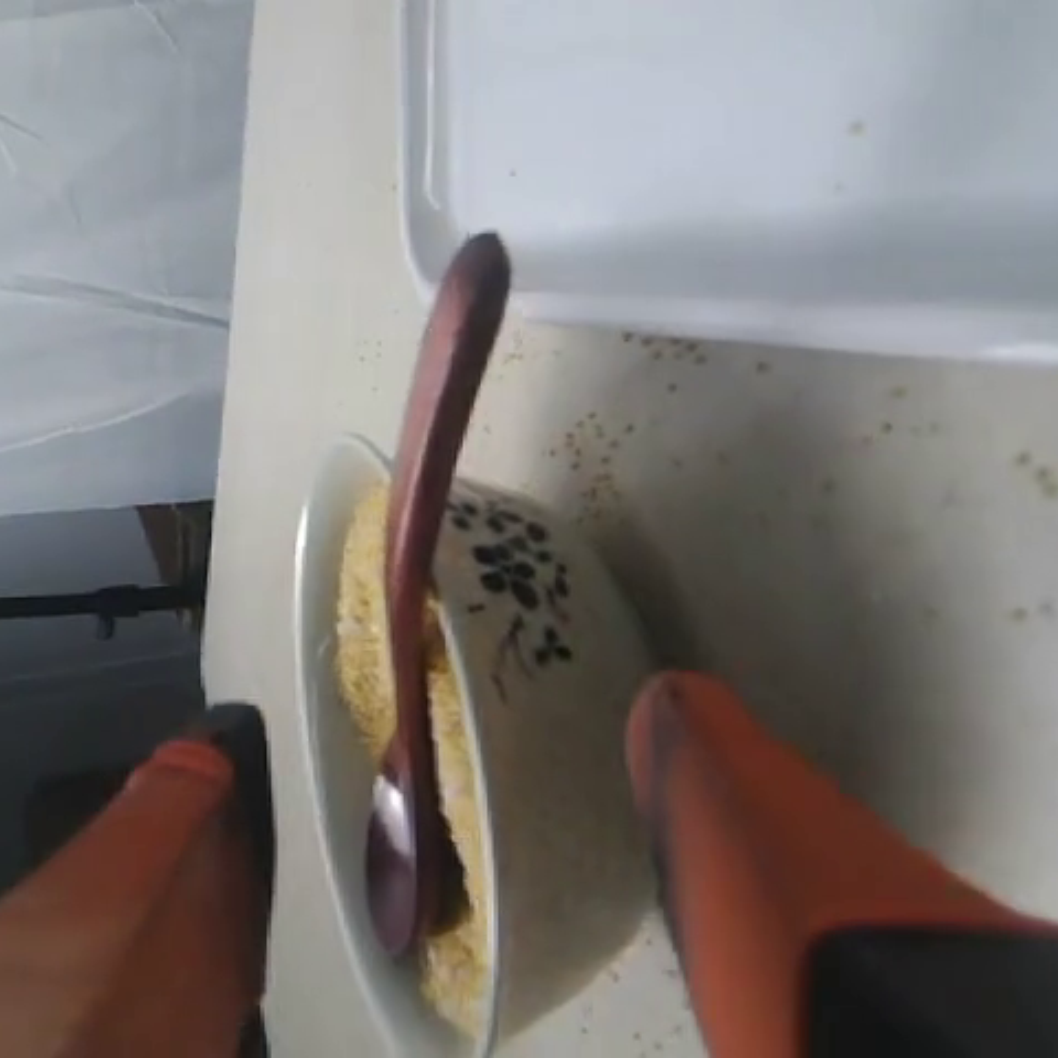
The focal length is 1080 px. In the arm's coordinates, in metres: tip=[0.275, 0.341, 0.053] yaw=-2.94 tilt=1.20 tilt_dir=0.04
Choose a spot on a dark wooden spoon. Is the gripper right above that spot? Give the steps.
Dark wooden spoon: at (411, 854)
Going straight down, the gripper lands at: (961, 704)
Error right in the image ~ -0.090 m
Error up in the image ~ -0.063 m
Image right, in the arm's axes = (cos(yaw), sin(yaw)) = (cos(-2.94), sin(-2.94)) = (-0.980, -0.200)
Image up, in the arm's axes = (-sin(yaw), cos(yaw)) = (0.200, -0.980)
Move = error right * image right + error up * image up = -0.090 * (-0.980, -0.200) + (-0.063) * (0.200, -0.980) = (0.076, 0.080) m
Goal = tip + move = (0.275, 0.341) + (0.076, 0.080) = (0.351, 0.421) m
Length of the move = sqrt(0.076**2 + 0.080**2) = 0.110 m
Lined up (within 0.02 m)? 0.110 >= 0.02, so no
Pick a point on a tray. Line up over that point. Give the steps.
Tray: at (920, 177)
Going straight down, the gripper lands at: (961, 704)
Error right in the image ~ -0.014 m
Error up in the image ~ 0.069 m
Image right, in the arm's axes = (cos(yaw), sin(yaw)) = (cos(-2.94), sin(-2.94)) = (-0.980, -0.200)
Image up, in the arm's axes = (-sin(yaw), cos(yaw)) = (0.200, -0.980)
Move = error right * image right + error up * image up = -0.014 * (-0.980, -0.200) + 0.069 * (0.200, -0.980) = (0.028, -0.065) m
Goal = tip + move = (0.275, 0.341) + (0.028, -0.065) = (0.303, 0.276) m
Length of the move = sqrt(0.028**2 + (-0.065)**2) = 0.071 m
Lined up before the move (within 0.02 m)? 0.071 >= 0.02, so no
